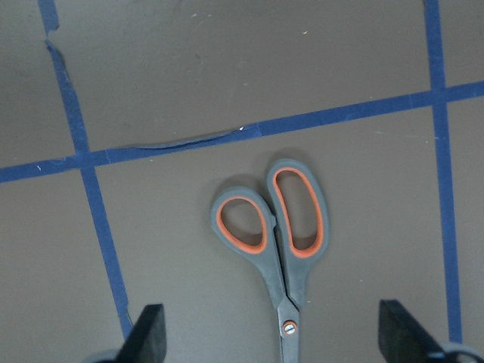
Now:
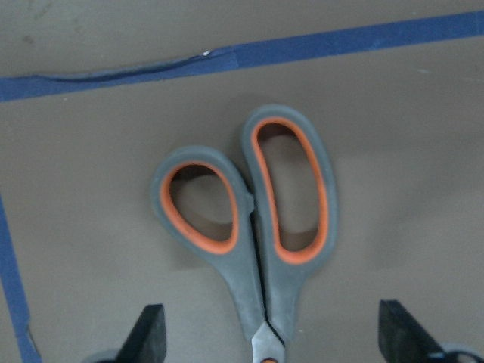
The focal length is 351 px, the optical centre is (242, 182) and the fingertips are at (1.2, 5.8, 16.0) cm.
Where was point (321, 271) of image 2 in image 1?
[320, 261]
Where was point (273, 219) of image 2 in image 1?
[288, 230]
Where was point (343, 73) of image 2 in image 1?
[328, 136]
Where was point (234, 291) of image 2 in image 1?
[265, 277]
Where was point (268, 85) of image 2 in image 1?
[281, 147]
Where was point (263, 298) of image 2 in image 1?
[284, 281]
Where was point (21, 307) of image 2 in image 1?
[122, 296]
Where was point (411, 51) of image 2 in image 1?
[370, 120]
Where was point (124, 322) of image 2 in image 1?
[192, 302]
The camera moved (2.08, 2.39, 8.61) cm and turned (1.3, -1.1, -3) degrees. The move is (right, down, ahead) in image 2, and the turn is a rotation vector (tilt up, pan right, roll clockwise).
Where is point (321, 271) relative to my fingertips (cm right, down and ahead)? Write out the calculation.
Same point in image 1: (320, 261)
Lens distortion: small
Corrected for the turn = (320, 261) rotated by (-1.3, 1.1, 3) degrees = (323, 274)
Shift in y = 274 - 271 = 3 px, too small to triangulate
Estimated depth ≈ 16.5 cm
Right of the camera = (x - centre x) × depth / focal length = (321 - 242) × 16.5 / 351 = 3.7 cm
Down from the camera = (y - centre y) × depth / focal length = (271 - 182) × 16.5 / 351 = 4.2 cm
From the fingertips = (right, down, depth) - fingertips = (3.7, 4.2, 16.5) - (1.2, 5.8, 16.0) = (2.5, -1.6, 0.5) cm
If I closed now, would that point be between the fingertips? maybe
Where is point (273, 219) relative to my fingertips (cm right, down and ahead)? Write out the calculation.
Same point in image 1: (288, 230)
Lens distortion: small
Corrected for the turn = (288, 230) rotated by (-1.3, 1.1, 3) degrees = (292, 241)
Shift in y = 241 - 219 = 22 px
Pixels from centre = 241 - 182 = 59 px
Depth = (focal length × move down - pixels from centre × move ahead) / shift = (351 × 2.39 - 59 × 8.61) / 22 = (838.89 - 507.99) / 22 = 330.9 / 22 = 15.0 cm
Right of the camera = (x - centre x) × depth / focal length = (273 - 242) × 15.0 / 351 = 1.3 cm
Down from the camera = (y - centre y) × depth / focal length = (219 - 182) × 15.0 / 351 = 1.6 cm
From the fingertips = (right, down, depth) - fingertips = (1.3, 1.6, 15.0) - (1.2, 5.8, 16.0) = (0.1, -4.2, -1.0) cm
If I closed now, would that point be between the fingertips? no
